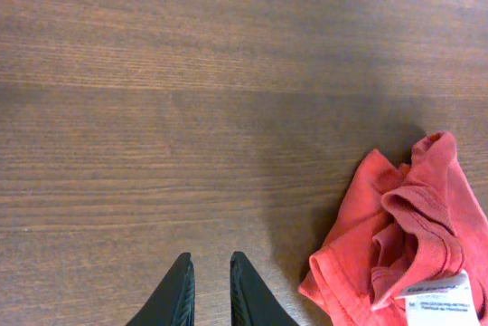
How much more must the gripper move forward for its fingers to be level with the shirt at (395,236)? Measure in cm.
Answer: About 10.7 cm along the axis.
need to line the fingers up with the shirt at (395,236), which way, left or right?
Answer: Right, I think.
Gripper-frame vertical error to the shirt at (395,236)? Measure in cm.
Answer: Move the gripper 7.7 cm down.
